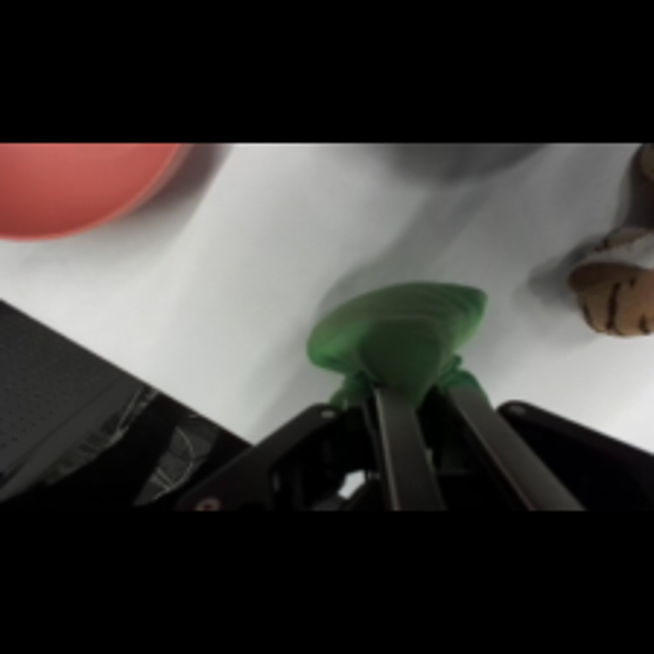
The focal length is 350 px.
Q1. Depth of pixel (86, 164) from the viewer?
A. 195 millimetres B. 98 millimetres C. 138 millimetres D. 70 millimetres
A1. A.

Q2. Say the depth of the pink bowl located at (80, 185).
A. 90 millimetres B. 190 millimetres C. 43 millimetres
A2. B.

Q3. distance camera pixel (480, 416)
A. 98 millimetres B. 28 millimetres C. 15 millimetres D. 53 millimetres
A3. A.

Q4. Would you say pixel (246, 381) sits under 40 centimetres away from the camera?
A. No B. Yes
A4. B.

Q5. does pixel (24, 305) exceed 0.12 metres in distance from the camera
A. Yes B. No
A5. A.

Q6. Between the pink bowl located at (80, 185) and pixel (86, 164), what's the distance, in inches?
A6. 0.6 inches

